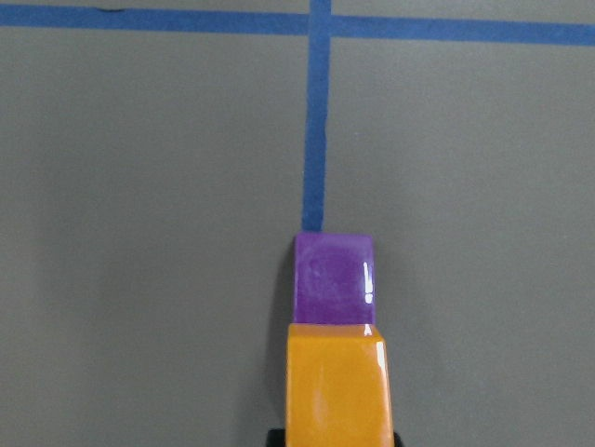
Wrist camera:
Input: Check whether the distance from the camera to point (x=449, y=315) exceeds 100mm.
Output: Yep.
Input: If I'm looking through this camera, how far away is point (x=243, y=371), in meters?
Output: 0.196m.
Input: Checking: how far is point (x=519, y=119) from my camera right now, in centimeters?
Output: 19.8cm.
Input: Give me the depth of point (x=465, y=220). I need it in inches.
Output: 7.8in.
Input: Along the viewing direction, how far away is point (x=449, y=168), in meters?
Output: 0.198m.
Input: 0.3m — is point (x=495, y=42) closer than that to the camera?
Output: Yep.
